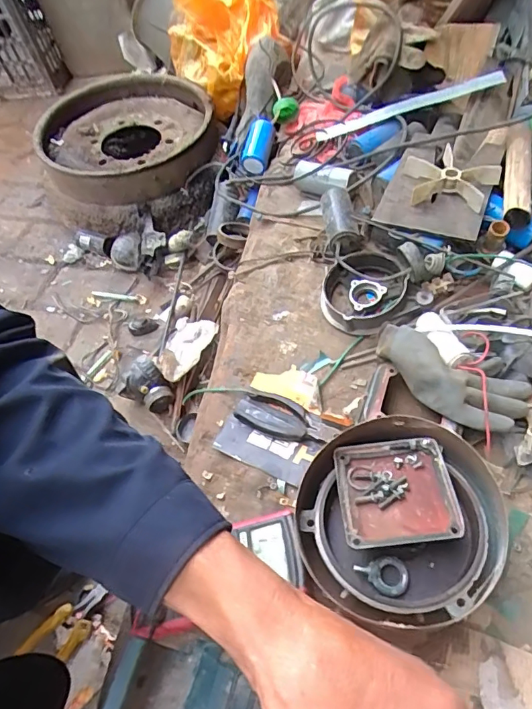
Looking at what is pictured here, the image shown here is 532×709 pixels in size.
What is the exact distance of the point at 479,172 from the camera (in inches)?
28.75

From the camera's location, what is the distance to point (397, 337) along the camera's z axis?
604 millimetres

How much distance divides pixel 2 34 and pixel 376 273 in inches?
64.03

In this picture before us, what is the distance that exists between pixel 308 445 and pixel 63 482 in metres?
0.383

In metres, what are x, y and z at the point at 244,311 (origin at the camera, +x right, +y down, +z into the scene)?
(-0.032, -0.067, 0.783)

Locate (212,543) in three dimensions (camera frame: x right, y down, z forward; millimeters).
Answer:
(-26, 93, 240)

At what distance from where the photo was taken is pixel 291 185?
934 millimetres

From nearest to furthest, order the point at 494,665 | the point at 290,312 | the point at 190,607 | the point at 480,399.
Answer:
the point at 190,607 < the point at 494,665 < the point at 480,399 < the point at 290,312

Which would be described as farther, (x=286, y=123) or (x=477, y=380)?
(x=286, y=123)

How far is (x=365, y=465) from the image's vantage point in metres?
0.511

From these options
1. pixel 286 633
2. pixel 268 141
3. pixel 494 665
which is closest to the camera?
pixel 286 633

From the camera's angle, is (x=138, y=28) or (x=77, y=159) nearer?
(x=77, y=159)

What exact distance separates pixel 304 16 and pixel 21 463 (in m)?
1.849

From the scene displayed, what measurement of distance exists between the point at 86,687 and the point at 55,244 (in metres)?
0.946

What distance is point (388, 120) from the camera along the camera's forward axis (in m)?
0.967

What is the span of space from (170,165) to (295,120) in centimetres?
30.4

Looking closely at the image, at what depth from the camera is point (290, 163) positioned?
95.0 centimetres

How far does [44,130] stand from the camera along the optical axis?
1.259 metres

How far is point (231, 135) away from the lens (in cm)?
121.4

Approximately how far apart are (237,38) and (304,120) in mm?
348

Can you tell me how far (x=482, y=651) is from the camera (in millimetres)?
444

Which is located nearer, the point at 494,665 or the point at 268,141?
the point at 494,665

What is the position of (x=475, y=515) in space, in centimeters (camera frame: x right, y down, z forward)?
(20.6, 15.9, 46.5)
